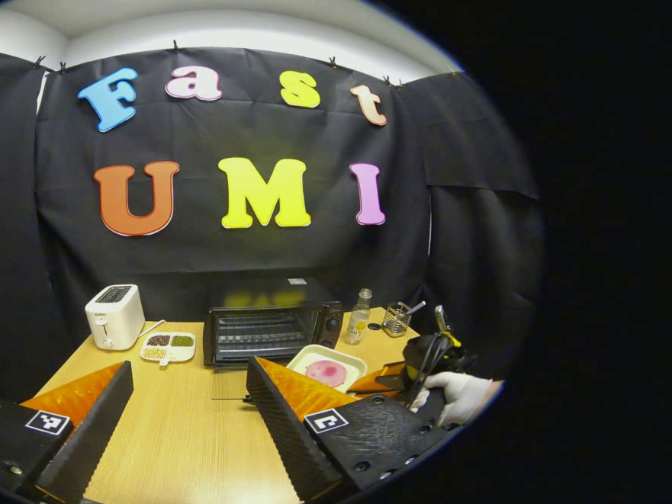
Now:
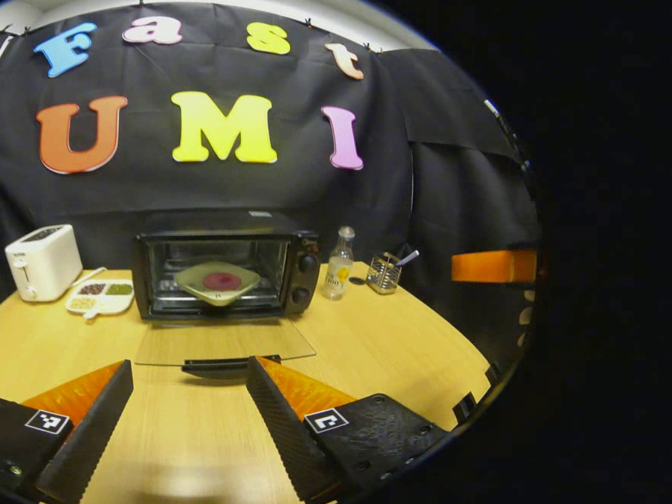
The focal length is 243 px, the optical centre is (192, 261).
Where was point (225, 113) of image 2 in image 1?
[266, 179]
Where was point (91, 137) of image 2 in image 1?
[149, 202]
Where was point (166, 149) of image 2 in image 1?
[216, 216]
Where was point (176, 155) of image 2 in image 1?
[225, 223]
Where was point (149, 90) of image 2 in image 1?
[196, 153]
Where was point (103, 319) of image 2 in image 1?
[173, 366]
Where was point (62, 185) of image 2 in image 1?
[123, 245]
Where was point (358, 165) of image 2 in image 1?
[380, 220]
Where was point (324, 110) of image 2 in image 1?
[352, 167]
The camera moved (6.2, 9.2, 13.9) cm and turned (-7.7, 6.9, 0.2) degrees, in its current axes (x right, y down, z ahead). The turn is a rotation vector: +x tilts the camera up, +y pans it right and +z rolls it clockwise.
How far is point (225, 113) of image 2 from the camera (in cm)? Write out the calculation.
Match in image 1: (266, 179)
Lens distortion: too large to triangulate
Estimated depth ≈ 61.6 cm
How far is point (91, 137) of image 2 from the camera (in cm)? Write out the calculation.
Match in image 1: (149, 202)
Lens distortion: too large to triangulate
Estimated depth ≈ 59.9 cm
